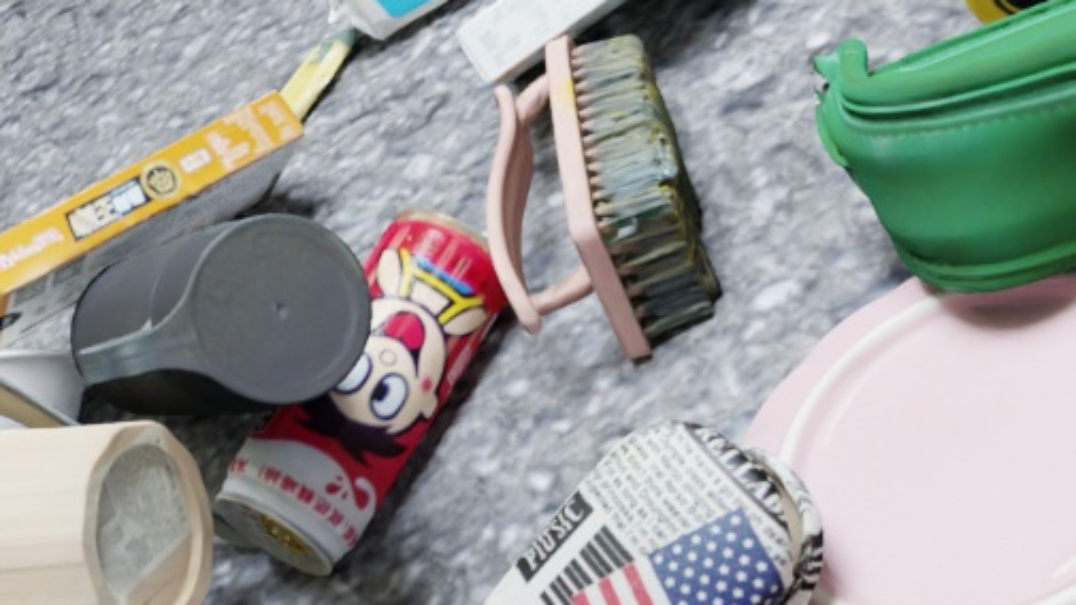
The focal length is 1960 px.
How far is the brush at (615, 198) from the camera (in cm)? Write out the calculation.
Edge pixels: (546, 45), (650, 355)
True size across the view ~ 11.9 cm
Size in pixels = sqrt((650 - 546)**2 + (355 - 45)**2) = 327 px
Distance from the camera = focal length * true size / size in pixels = 1960 * 11.9 / 327 = 71.3 cm
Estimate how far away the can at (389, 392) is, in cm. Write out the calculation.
Edge pixels: (473, 231), (264, 551)
True size across the view ~ 14.0 cm
Size in pixels = sqrt((473 - 264)**2 + (551 - 231)**2) = 382 px
Distance from the camera = focal length * true size / size in pixels = 1960 * 14.0 / 382 = 71.8 cm
